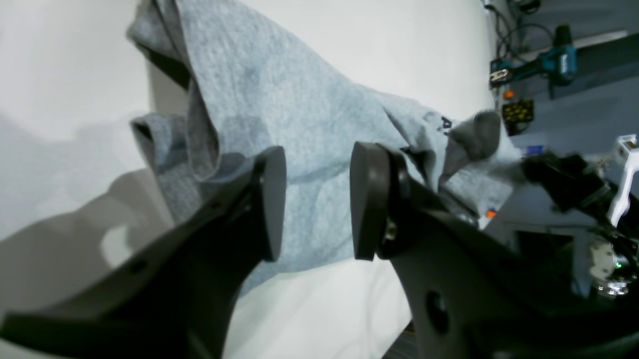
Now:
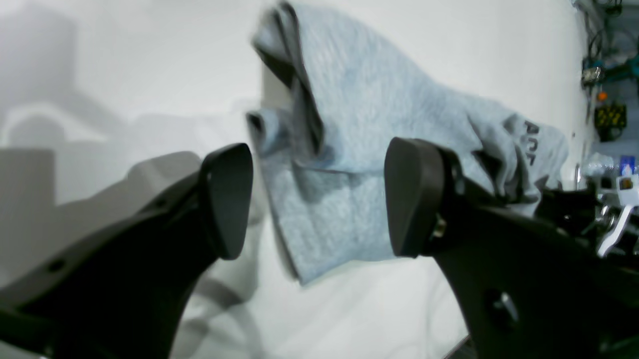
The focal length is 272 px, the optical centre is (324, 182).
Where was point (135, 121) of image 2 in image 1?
out of view
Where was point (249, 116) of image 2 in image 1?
[136, 125]
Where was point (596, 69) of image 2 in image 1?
[502, 71]
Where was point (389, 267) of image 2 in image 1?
[322, 273]
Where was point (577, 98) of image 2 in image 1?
[486, 97]
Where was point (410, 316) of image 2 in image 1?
[349, 318]
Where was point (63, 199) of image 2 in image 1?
out of view
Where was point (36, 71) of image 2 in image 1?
out of view
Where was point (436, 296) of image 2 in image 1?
[374, 293]
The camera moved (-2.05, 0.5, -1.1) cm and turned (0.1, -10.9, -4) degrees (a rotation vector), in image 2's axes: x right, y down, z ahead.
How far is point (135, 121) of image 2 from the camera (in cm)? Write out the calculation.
Same point in image 1: out of view, so can't triangulate
Depth by eye ≈ 13.1 cm
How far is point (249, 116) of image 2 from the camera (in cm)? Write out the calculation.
Same point in image 1: (136, 125)
Lens distortion: small
Without the rotation = (136, 125) rotated by (-0.1, 10.9, 4) degrees = (208, 121)
Disparity in x = 208 - 249 = -41 px
Pixels from centre = 208 - 324 = -116 px
Depth = (focal length * move right - pixels from centre * move ahead) / disparity = (272 * (-2.05) - (-116) * (-1.1)) / (-41) = (-557.6 - 127.6) / (-41) = -685.2 / (-41) = 16.7 cm
